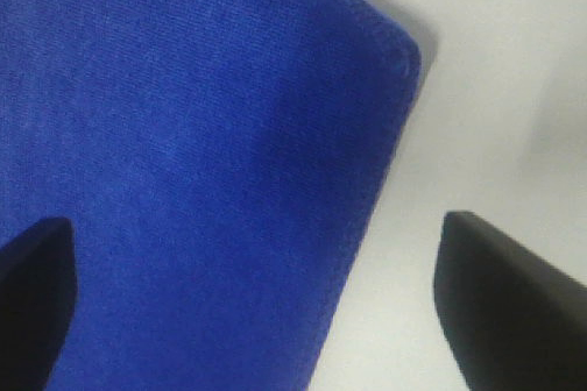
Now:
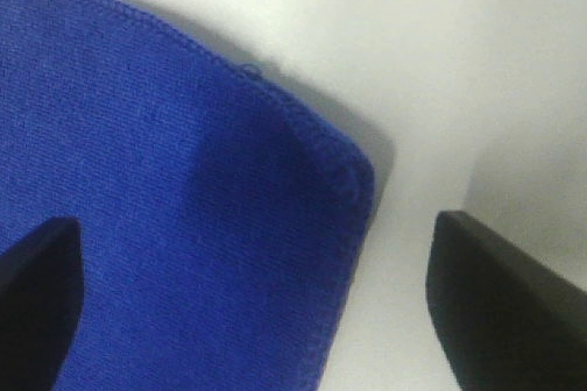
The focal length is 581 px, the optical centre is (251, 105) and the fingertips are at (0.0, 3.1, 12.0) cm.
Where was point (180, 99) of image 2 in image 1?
[248, 0]
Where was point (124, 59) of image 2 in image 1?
out of view
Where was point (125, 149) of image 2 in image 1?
[196, 45]
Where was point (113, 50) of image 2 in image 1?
out of view
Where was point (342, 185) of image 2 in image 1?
[397, 64]
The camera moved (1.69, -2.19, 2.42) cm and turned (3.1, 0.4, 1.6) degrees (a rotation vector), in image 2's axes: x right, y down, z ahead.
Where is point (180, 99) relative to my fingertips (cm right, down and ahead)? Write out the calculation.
Same point in image 1: (248, 0)
Lens distortion: small
Without the rotation = (248, 0) rotated by (-3.1, -0.4, -1.6) degrees = (242, 32)
Disparity in y = 32 − 99 = -67 px
Pixels from centre = 32 − 105 = -73 px
Depth = (focal length × move down − pixels from centre × move ahead) ÷ disparity = (581 × (-2.19) − (-73) × 2.42) ÷ (-67) = (-1272.39 − (-176.66)) ÷ (-67) = -1095.73 ÷ (-67) = 16.4 cm
Right of the camera = (x − centre x) × depth ÷ focal length = (180 − 251) × 16.4 ÷ 581 = -2.0 cm
Down from the camera = (y − centre y) × depth ÷ focal length = (99 − 105) × 16.4 ÷ 581 = -0.2 cm
Offset = (right, down, depth) − fingertips = (-2.0, -0.2, 16.4) − (0.0, 3.1, 12.0) = (-2.0, -3.3, 4.4) cm
Would closing now pinch that exact spot? no
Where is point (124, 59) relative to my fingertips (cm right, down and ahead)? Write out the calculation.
Same point in image 1: out of view, so can't triangulate
Depth ≈ 16.9 cm
Right of the camera = (x − centre x) × depth ÷ focal length = (124 − 251) × 16.9 ÷ 581 = -3.7 cm
Down from the camera = (y − centre y) × depth ÷ focal length = (59 − 105) × 16.9 ÷ 581 = -1.3 cm
Offset = (right, down, depth) − fingertips = (-3.7, -1.3, 16.9) − (0.0, 3.1, 12.0) = (-3.7, -4.4, 4.9) cm
Would closing now pinch that exact spot? no
